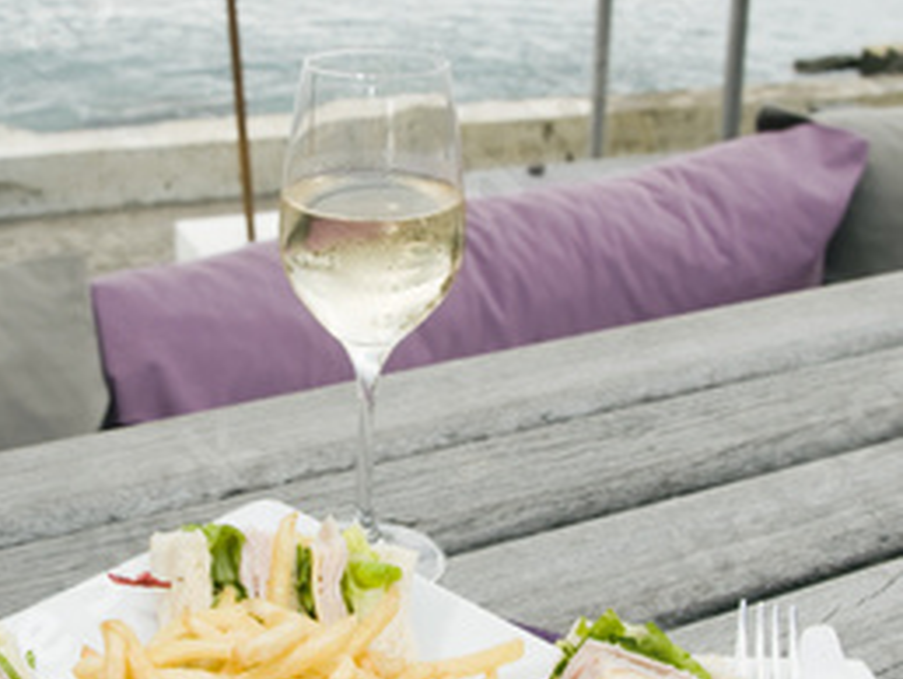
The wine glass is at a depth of 1062 mm.
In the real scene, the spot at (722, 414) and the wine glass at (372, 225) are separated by 351 mm, point to point.
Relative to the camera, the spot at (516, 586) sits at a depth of 1117 mm.
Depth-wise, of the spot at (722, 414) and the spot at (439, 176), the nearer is the spot at (439, 176).
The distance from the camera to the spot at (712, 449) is 1289 mm.
